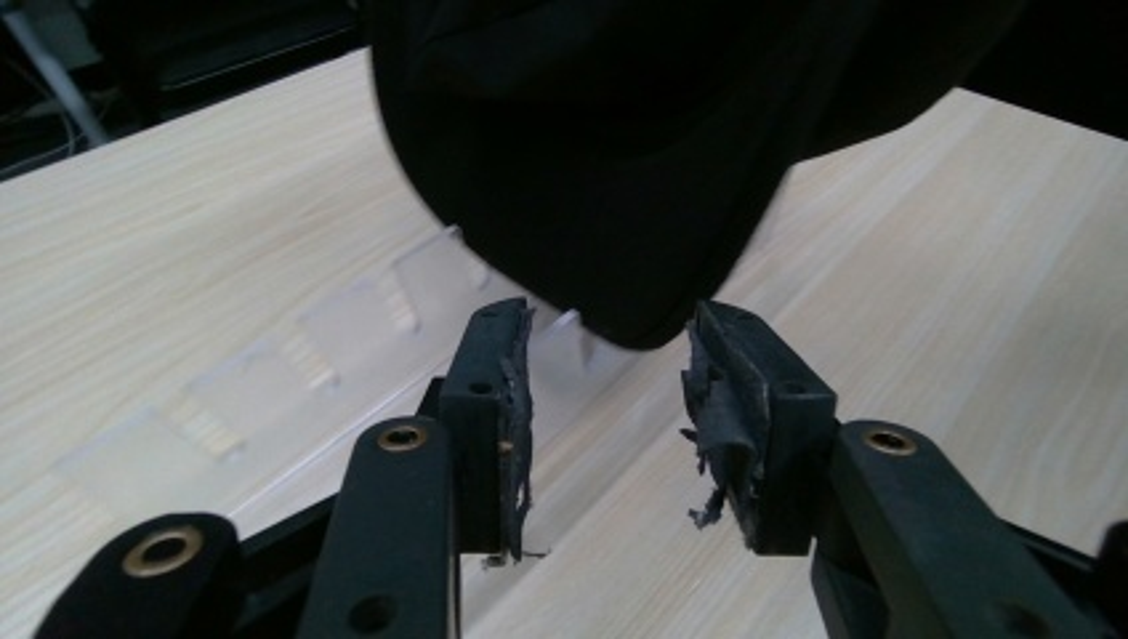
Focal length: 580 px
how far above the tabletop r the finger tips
The tool tip's height over the tabletop is 129 millimetres.

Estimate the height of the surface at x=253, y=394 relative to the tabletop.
The surface at x=253, y=394 is 53 millimetres above the tabletop.

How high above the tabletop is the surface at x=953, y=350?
The surface at x=953, y=350 is 0 millimetres above the tabletop.

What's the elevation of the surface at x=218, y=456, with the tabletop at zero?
The surface at x=218, y=456 is 36 millimetres above the tabletop.

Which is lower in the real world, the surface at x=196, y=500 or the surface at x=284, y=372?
Of the surface at x=196, y=500 and the surface at x=284, y=372, the surface at x=196, y=500 is lower.

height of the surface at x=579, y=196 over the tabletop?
The surface at x=579, y=196 is 107 millimetres above the tabletop.

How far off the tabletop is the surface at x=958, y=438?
Relative to the tabletop, the height of the surface at x=958, y=438 is 0 millimetres.

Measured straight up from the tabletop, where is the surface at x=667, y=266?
Measured up from the tabletop, the surface at x=667, y=266 is at 102 millimetres.

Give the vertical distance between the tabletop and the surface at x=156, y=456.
Relative to the tabletop, the height of the surface at x=156, y=456 is 53 millimetres.

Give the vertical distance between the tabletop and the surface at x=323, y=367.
Measured up from the tabletop, the surface at x=323, y=367 is at 44 millimetres.

